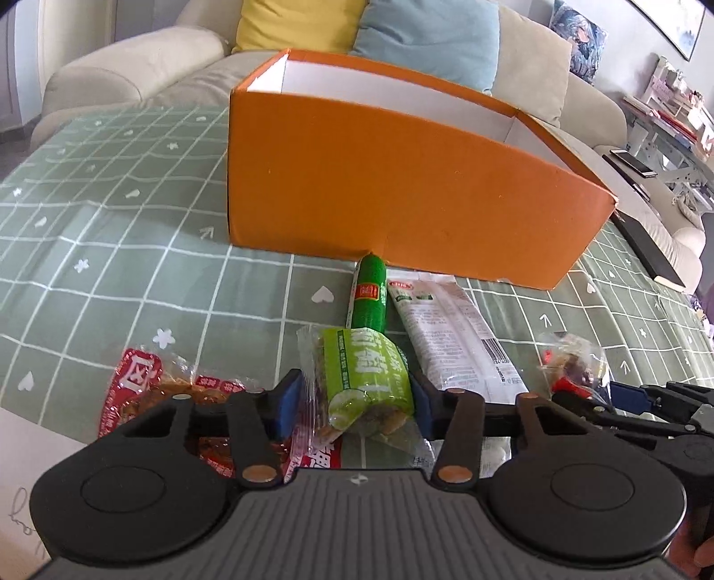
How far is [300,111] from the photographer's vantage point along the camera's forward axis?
0.523 feet

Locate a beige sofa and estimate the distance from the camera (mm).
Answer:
(134,67), 445 mm

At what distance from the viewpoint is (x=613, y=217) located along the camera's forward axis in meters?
0.496

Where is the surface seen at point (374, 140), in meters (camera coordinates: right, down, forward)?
(0.009, -0.090, 0.175)

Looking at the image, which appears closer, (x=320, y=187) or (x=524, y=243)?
(x=320, y=187)

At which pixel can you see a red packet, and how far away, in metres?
(134, 393), 0.141 metres

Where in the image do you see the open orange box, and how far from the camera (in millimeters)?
(402, 188), 199 millimeters

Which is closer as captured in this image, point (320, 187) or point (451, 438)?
point (451, 438)

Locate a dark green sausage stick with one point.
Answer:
(368, 292)

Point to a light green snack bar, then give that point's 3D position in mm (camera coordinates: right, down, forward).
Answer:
(366, 379), at (3, 32, 126)

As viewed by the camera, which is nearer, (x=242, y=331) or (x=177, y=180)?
(x=242, y=331)

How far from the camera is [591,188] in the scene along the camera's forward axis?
194 mm

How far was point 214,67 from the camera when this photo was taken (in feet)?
1.909

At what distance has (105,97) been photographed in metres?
0.425

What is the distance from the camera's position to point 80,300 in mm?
170

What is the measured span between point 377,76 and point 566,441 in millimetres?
380

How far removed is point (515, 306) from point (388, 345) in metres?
0.166

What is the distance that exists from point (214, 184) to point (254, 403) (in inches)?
9.96

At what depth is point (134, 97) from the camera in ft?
1.483

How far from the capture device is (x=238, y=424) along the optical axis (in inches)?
3.13

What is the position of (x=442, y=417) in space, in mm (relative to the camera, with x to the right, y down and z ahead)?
(27, 38, 100)

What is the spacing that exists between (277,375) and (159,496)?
13.1 cm

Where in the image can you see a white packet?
[451, 335]
